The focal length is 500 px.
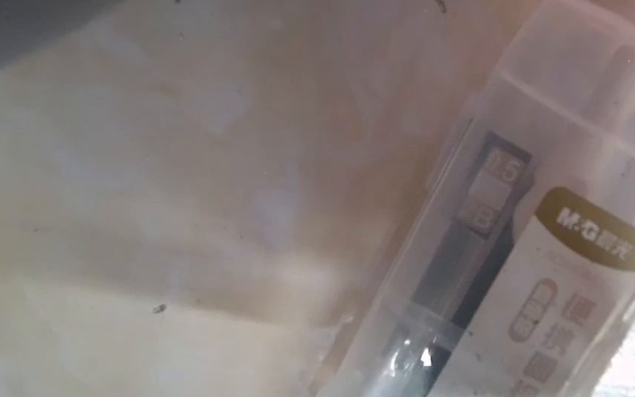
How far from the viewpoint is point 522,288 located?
9.2 cm

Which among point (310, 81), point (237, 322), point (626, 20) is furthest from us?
point (237, 322)

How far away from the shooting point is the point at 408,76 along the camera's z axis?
95mm

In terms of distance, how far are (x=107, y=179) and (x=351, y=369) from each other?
65 mm

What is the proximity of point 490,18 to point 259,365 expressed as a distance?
3.50 inches

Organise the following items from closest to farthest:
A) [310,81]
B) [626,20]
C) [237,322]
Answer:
[626,20] < [310,81] < [237,322]

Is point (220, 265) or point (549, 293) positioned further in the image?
point (220, 265)

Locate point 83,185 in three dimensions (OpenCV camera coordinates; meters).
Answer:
(-0.047, -0.003, 0.122)

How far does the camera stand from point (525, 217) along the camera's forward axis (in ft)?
0.305

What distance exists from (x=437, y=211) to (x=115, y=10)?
72mm

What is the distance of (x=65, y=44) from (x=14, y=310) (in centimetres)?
6.0

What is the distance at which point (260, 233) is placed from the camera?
0.377 ft

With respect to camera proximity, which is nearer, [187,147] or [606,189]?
[606,189]

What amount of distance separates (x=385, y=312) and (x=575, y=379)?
4.2 cm

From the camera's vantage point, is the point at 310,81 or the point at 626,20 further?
the point at 310,81

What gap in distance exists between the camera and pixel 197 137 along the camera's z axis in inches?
4.38

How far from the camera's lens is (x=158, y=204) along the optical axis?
119 mm

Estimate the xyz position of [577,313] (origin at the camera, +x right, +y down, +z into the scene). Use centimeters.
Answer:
(4.8, 2.0, 8.5)

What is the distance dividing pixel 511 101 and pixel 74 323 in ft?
0.356

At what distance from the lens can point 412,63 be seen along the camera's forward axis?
0.309ft

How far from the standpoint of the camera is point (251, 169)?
0.362 ft

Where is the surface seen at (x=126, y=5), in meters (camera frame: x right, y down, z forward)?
(-0.035, -0.035, 0.106)

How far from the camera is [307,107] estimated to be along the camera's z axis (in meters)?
0.103
